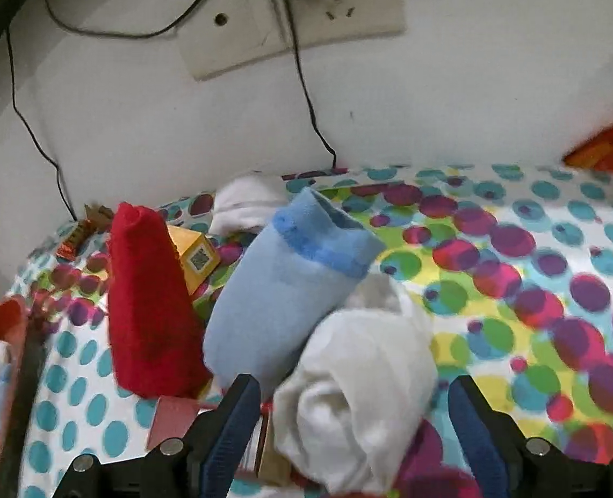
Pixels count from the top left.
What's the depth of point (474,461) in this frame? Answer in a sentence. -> The distance from the camera to point (474,461) is 71mm.
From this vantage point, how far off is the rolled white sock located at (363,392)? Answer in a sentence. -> The distance from the camera to the rolled white sock located at (363,392) is 88mm.
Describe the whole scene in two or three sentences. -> Several soft, sock-like cloth items in red, light blue and white are piled with some small boxes on a surface covered in colourful dots. Behind them is a pale wall with electrical fittings and dark cables. Two dark gripper fingers reach in from the bottom edge.
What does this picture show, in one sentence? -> It shows a gripper's view of rolled or bundled cloth items and small boxes on a dotted cover beside a wall.
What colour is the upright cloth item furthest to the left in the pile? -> It is red.
